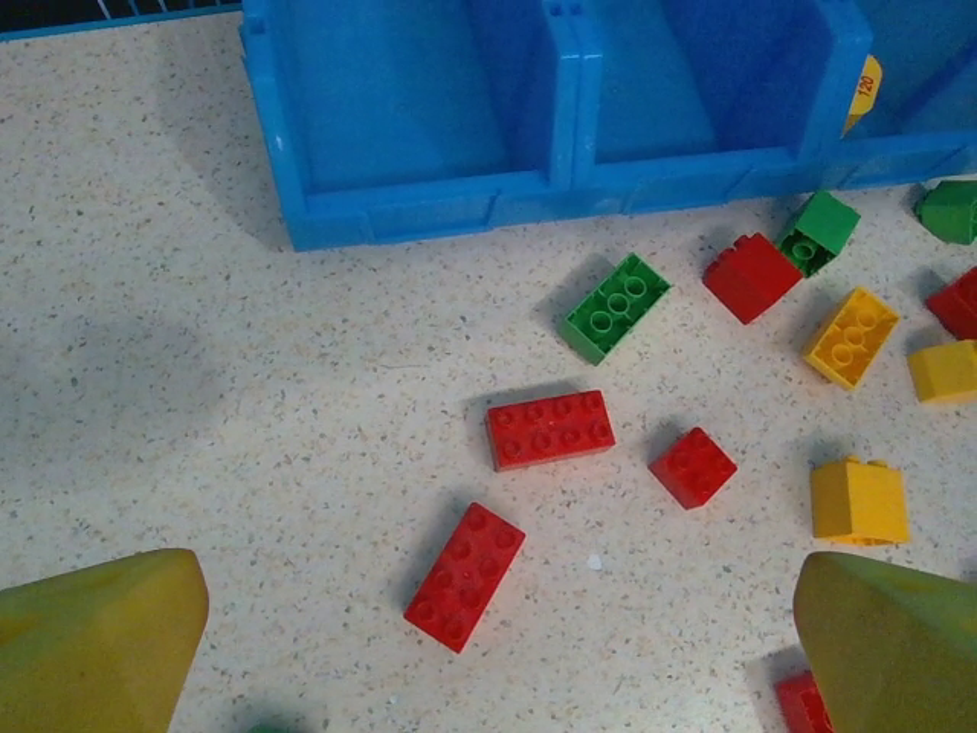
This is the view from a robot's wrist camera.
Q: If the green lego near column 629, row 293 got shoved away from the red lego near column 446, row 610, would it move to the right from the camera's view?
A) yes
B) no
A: A
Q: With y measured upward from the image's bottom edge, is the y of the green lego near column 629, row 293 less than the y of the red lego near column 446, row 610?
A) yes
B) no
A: B
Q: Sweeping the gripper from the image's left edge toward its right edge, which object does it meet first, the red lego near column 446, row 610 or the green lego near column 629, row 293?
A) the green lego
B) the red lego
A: B
